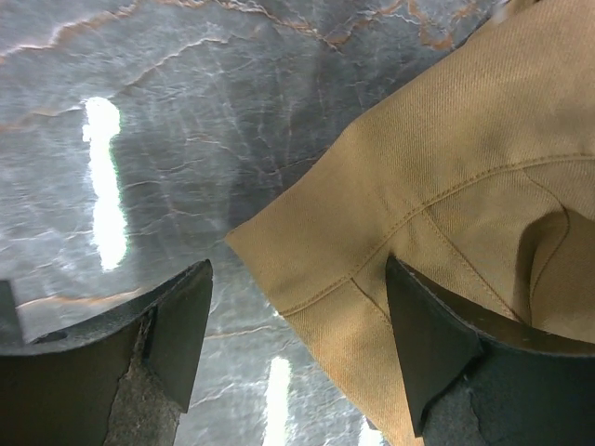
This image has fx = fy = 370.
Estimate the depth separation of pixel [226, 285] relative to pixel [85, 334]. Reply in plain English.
The camera's distance to pixel [226, 285] is greater than its distance to pixel [85, 334] by 8.6 cm.

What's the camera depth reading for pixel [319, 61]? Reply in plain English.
The camera's distance to pixel [319, 61] comes out to 14.4 cm.

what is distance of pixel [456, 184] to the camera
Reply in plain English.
The distance from the camera to pixel [456, 184] is 16.1 cm.

